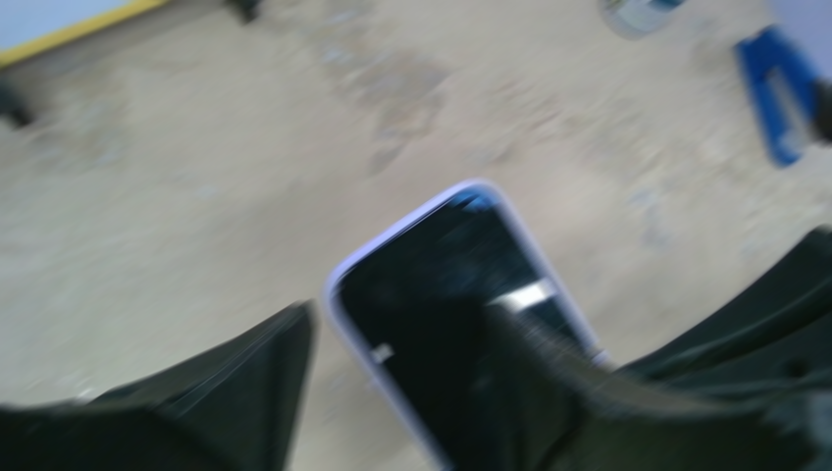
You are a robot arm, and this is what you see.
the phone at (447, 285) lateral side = Right.
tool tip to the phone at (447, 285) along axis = 0.6 centimetres.
